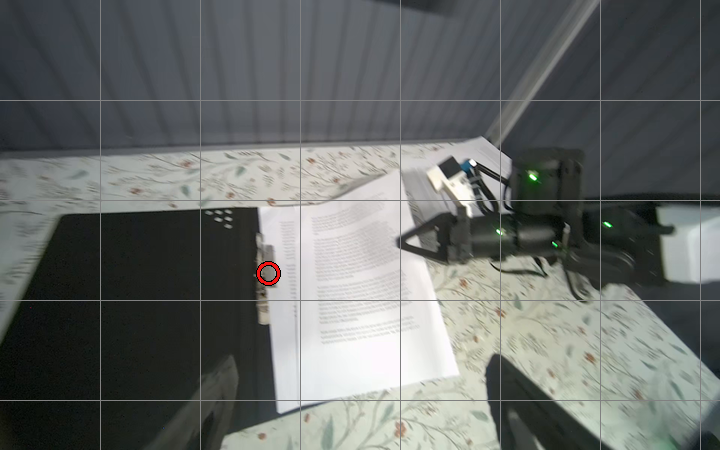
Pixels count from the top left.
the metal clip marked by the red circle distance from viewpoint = 383 millimetres.
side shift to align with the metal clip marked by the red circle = Left 136 millimetres.
